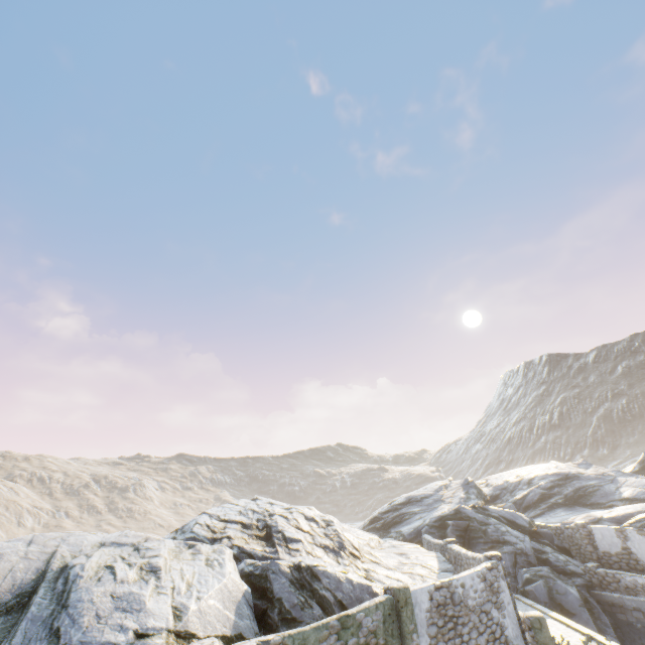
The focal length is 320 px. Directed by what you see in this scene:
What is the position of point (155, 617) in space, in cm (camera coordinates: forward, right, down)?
(852, -440, 778)

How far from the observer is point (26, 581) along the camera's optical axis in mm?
9898

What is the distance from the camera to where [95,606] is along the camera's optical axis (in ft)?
28.0

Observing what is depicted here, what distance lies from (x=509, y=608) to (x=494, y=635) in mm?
1455

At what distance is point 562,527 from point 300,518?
17.6m

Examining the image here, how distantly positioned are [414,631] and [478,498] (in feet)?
75.7

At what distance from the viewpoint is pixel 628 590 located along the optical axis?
17.2 m

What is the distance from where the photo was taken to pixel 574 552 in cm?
2080

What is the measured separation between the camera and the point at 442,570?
17.6 metres

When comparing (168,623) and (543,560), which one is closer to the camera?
(168,623)

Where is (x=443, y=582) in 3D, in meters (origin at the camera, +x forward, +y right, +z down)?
(11.77, 4.43, 9.47)

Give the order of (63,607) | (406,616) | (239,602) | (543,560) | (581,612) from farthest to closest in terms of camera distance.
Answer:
(543,560), (581,612), (239,602), (406,616), (63,607)

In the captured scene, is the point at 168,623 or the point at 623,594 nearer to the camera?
the point at 168,623

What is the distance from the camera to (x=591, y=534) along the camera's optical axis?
19.7m

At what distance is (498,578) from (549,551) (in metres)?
11.3

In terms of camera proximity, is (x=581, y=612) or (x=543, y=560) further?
(x=543, y=560)

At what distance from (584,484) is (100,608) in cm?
3740

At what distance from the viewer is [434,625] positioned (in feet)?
35.3

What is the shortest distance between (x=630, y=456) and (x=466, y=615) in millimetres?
93117

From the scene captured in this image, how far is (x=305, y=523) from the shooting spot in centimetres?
1984

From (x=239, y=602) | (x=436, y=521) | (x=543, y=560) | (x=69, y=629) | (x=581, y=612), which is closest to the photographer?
(x=69, y=629)

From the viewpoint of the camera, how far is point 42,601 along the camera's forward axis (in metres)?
8.88

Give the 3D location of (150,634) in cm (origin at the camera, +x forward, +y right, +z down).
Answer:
(810, -432, 784)
